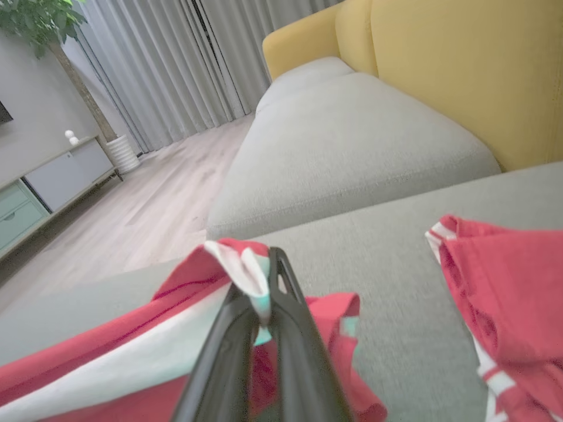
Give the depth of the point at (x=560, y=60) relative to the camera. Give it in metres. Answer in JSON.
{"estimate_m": 0.387}
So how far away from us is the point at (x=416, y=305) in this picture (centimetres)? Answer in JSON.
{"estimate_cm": 22.4}
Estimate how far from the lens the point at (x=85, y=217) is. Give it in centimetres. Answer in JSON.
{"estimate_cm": 223.9}
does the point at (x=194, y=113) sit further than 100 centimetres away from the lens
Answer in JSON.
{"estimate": true}
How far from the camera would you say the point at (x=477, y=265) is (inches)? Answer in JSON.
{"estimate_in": 7.7}
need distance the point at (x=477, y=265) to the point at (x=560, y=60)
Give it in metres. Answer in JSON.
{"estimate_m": 0.375}
